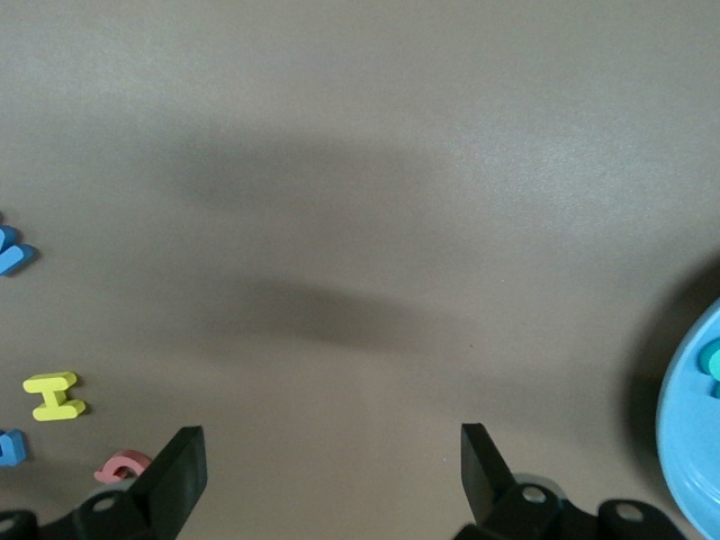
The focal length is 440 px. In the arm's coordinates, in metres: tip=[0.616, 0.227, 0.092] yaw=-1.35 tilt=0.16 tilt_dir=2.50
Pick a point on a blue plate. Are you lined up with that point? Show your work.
Blue plate: at (689, 405)
Going straight down, the gripper lands at: (362, 338)
Offset right in the picture ≈ 0.180 m
Offset up in the picture ≈ -0.031 m
Picture right, in the arm's axes = (cos(yaw), sin(yaw)) = (cos(-1.35), sin(-1.35)) = (0.219, -0.976)
Picture up, in the arm's axes = (-sin(yaw), cos(yaw)) = (0.976, 0.219)
Move = offset right · picture right + offset up · picture up = 0.180 · (0.219, -0.976) + (-0.031) · (0.976, 0.219) = (0.009, -0.182) m
Goal = tip + move = (0.616, 0.227) + (0.009, -0.182) = (0.625, 0.045) m
Distance to move = √(0.009² + (-0.182)²) = 0.182 m
Lined up (within 0.02 m)? 0.182 ≥ 0.02, so no
